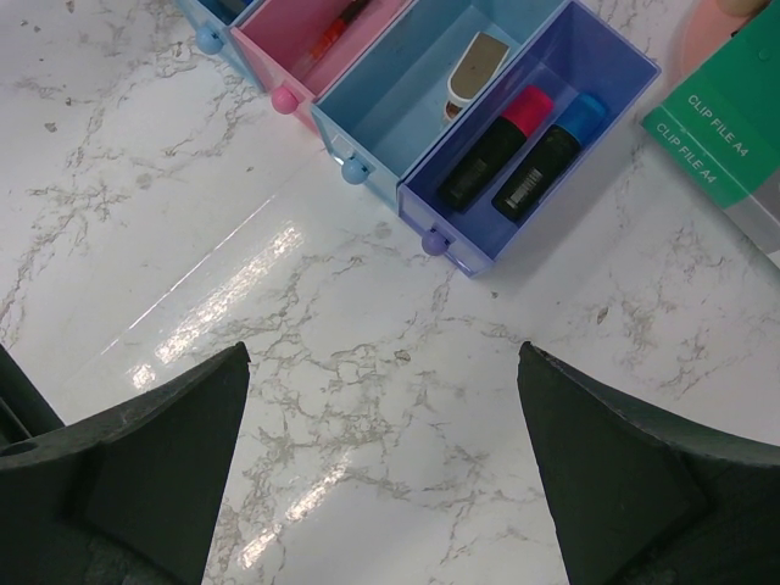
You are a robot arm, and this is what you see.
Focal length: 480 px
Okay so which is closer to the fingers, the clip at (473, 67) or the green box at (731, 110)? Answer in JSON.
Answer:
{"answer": "clip"}
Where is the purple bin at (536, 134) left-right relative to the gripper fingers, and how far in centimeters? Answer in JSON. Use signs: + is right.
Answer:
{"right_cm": 11.5}
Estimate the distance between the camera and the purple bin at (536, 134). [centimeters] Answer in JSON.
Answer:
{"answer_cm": 35.7}
